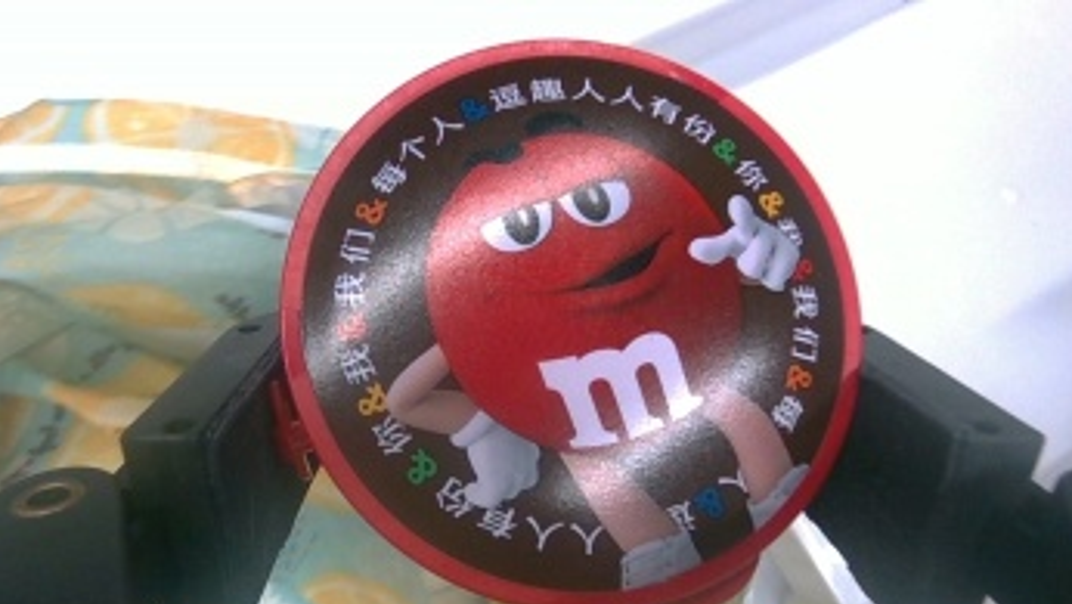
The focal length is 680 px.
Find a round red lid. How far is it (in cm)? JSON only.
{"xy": [568, 305], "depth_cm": 6.9}
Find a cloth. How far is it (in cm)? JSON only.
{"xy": [63, 243], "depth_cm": 15.2}
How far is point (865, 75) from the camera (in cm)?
25.5
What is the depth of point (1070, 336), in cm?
24.2
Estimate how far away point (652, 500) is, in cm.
6.7
